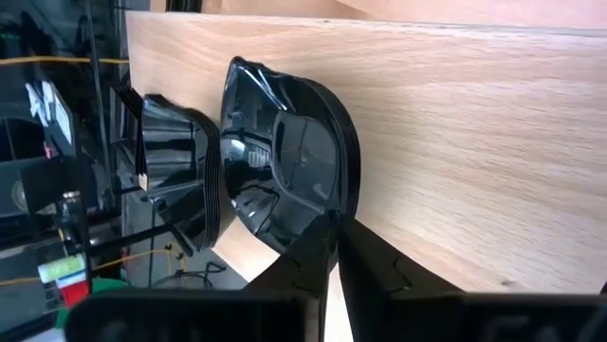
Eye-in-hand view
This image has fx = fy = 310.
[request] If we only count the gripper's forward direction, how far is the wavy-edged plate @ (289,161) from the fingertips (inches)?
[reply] 1.4in.
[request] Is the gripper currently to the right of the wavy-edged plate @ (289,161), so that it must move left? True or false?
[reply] True.
